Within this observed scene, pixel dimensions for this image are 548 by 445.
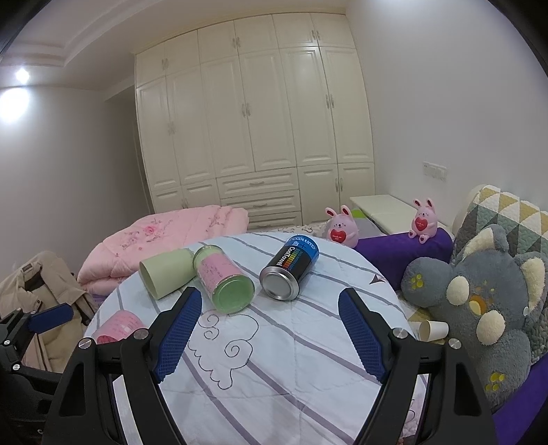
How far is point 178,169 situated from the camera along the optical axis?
2.016 m

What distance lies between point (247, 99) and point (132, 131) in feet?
8.295

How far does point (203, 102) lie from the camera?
1.785m

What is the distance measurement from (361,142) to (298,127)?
0.637 m

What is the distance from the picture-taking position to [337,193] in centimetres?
207.3

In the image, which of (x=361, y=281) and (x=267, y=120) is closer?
(x=361, y=281)

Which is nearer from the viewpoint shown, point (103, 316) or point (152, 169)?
point (103, 316)

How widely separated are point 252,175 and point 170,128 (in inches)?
39.37

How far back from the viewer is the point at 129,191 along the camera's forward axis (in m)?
2.888

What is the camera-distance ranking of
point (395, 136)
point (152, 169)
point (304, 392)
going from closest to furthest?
point (304, 392), point (395, 136), point (152, 169)

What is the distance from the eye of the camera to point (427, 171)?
3.583 ft

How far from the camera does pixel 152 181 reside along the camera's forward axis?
6.747 feet

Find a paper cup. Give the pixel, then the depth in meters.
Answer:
[433,330], 0.436 meters

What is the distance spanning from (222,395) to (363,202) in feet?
5.294

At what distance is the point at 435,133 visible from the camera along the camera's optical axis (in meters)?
0.928

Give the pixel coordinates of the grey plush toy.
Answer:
(482,306)

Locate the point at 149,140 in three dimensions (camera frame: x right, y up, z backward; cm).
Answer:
(-131.4, 90.4, -190.2)

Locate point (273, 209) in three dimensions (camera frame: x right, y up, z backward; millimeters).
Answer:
(-5, 128, -2140)

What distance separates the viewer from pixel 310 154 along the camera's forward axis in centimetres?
195.7
